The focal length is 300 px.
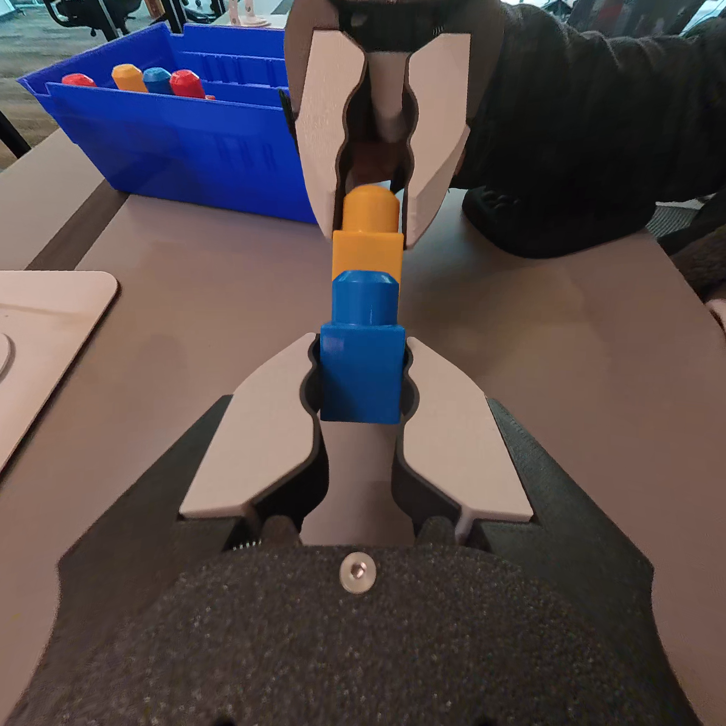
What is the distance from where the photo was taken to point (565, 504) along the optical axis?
6.4 cm

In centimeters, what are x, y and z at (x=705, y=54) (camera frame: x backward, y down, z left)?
(-21.3, -21.6, -24.0)

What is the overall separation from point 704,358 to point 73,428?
1.482 feet

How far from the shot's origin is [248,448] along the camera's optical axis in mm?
75

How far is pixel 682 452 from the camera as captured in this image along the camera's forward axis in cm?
19.1

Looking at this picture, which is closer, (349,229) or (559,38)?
(349,229)

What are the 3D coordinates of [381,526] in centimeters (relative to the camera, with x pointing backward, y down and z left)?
(-17.1, 9.2, -1.0)

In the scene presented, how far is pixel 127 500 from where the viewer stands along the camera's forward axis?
0.062 metres

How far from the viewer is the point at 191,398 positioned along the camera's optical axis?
0.215 m

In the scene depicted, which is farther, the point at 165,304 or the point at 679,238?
the point at 679,238

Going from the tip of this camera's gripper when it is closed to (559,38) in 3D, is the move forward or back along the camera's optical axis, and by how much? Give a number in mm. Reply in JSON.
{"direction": "forward", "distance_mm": 58}

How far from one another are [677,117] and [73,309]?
500 millimetres

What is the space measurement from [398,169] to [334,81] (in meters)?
0.067

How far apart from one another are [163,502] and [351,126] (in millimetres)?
167

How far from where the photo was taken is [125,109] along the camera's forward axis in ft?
0.871

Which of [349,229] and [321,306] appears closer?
[349,229]

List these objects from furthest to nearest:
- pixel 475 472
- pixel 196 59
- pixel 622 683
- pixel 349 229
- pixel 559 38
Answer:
pixel 196 59
pixel 559 38
pixel 349 229
pixel 475 472
pixel 622 683

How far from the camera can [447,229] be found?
1.030 feet

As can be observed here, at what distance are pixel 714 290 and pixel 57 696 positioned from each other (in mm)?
434

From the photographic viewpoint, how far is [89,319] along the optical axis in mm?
250

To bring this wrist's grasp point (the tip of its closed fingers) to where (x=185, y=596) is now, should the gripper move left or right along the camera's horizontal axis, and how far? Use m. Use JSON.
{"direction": "left", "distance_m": 0.026}

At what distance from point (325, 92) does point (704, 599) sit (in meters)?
0.303

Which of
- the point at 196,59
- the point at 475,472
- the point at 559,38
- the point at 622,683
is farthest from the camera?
the point at 196,59

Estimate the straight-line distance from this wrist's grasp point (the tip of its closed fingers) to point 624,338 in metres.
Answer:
0.226

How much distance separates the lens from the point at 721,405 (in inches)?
8.12

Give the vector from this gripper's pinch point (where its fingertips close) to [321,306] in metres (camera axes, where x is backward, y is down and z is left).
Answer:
(-0.117, -0.039, 0.034)

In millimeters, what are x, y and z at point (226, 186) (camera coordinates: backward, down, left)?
(-308, -179, 138)
